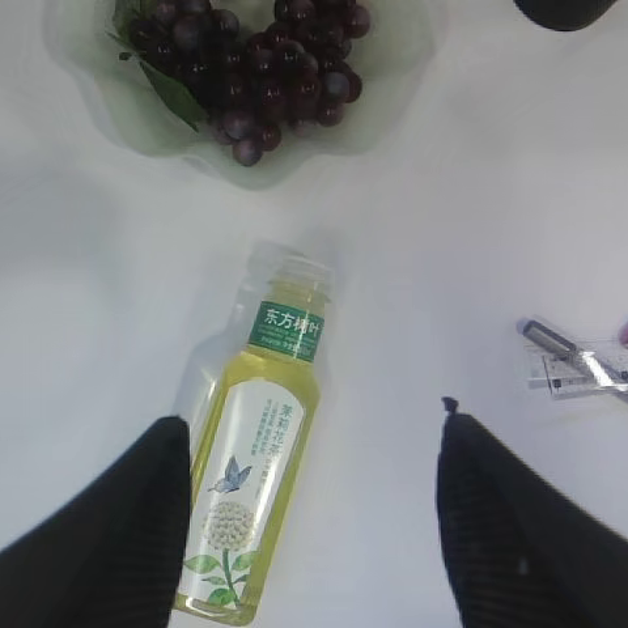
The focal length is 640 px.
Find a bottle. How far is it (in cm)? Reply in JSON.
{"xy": [253, 441], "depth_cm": 34.9}
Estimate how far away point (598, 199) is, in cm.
44.8
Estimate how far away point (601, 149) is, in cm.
45.3
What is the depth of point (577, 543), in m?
0.08
